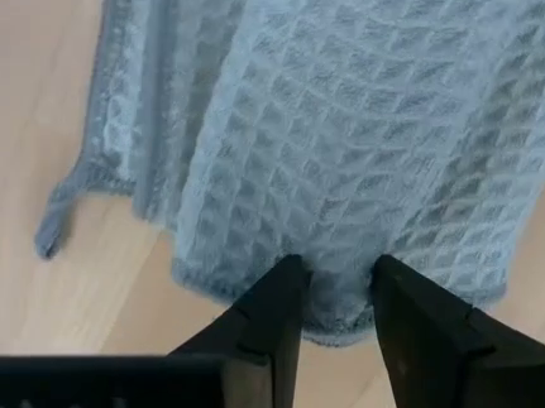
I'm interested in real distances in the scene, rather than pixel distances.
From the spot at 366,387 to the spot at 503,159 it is 98 mm.
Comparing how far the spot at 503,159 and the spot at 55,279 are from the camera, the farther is the spot at 55,279.
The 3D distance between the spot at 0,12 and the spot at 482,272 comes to 149 mm.
